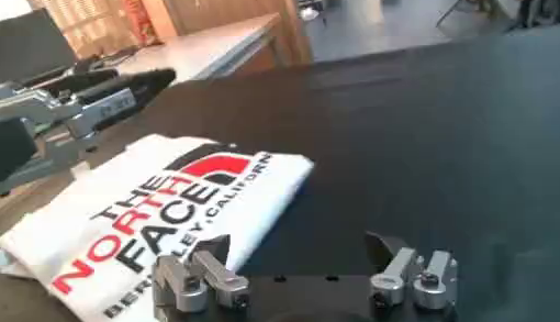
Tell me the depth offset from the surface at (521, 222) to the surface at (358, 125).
Approximately 7.7in
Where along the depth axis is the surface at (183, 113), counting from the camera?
Approximately 27.0in
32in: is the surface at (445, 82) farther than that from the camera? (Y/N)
N
